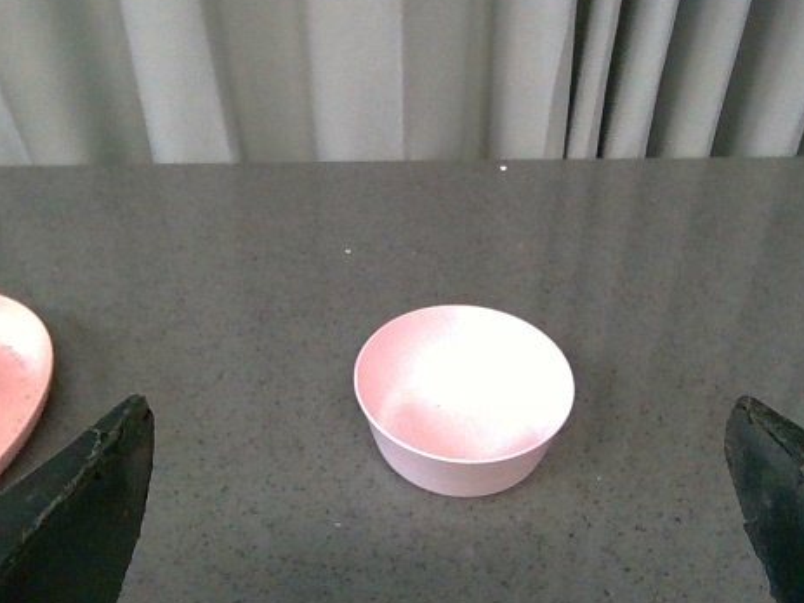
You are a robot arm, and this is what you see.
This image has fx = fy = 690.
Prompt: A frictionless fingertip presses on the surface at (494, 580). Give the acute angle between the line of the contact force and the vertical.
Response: 0 degrees

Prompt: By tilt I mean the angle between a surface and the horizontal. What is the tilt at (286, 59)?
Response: 87 degrees

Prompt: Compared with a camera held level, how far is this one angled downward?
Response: 36 degrees

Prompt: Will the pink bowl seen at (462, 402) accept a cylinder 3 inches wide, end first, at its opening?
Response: yes

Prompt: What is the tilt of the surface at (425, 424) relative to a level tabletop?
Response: 2 degrees

